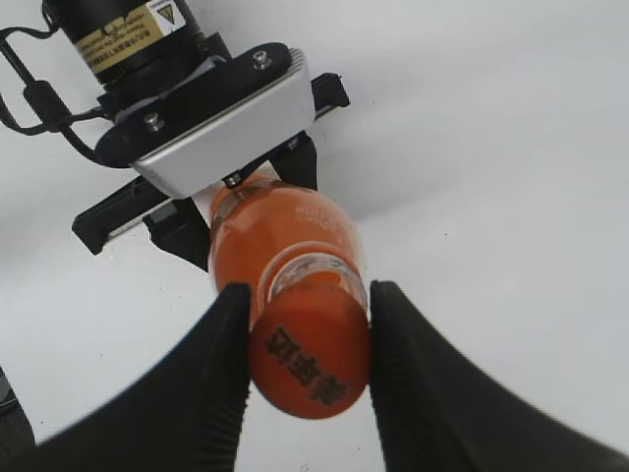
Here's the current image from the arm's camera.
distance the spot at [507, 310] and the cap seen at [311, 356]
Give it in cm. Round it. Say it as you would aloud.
thirty-three centimetres

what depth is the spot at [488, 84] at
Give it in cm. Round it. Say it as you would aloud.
thirty-six centimetres

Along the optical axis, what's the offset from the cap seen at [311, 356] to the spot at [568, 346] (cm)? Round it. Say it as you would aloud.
thirty centimetres

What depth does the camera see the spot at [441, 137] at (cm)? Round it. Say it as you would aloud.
thirty-six centimetres

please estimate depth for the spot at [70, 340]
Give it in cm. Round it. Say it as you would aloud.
thirty-five centimetres

